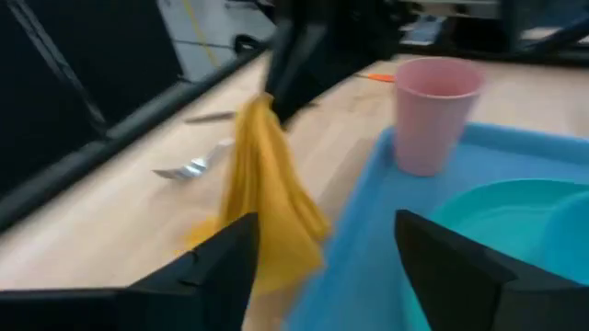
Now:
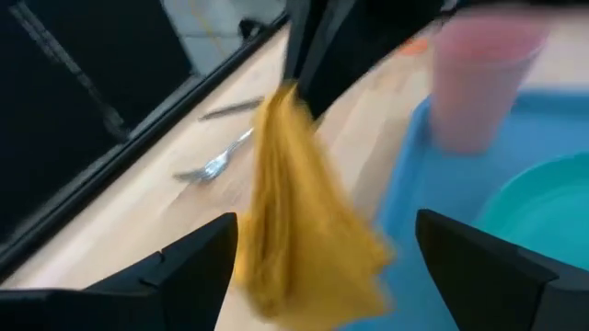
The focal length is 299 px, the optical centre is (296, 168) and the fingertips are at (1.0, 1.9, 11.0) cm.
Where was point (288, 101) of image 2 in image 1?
[265, 109]
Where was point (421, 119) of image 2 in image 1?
[385, 142]
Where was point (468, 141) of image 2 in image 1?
[423, 162]
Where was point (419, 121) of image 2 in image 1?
[383, 143]
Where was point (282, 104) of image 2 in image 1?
[259, 111]
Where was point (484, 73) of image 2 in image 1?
[435, 104]
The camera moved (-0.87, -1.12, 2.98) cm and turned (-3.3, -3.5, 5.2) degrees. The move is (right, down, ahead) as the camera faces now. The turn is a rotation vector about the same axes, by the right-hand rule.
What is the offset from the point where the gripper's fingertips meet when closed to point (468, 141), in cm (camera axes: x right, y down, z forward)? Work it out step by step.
Match in image 1: (423, 162)
Lens distortion: small
Corrected for the turn = (423, 162) rotated by (3.3, 3.5, -5.2) degrees = (444, 132)
Disparity in x = 444 − 468 = -24 px
Pixels from centre = 444 − 296 = 148 px
Depth = (focal length × move right − pixels from centre × move ahead) ÷ disparity = (299 × (-0.87) − 148 × 2.98) ÷ (-24) = (-260.13 − 441.04) ÷ (-24) = -701.17 ÷ (-24) = 29.2 cm
Right of the camera ≈ 17.0 cm
Down from the camera ≈ -2.7 cm
Offset = (right, down, depth) − fingertips = (17.0, -2.7, 29.2) − (1.0, 1.9, 11.0) = (16.0, -4.6, 18.2) cm
Between the fingers? no
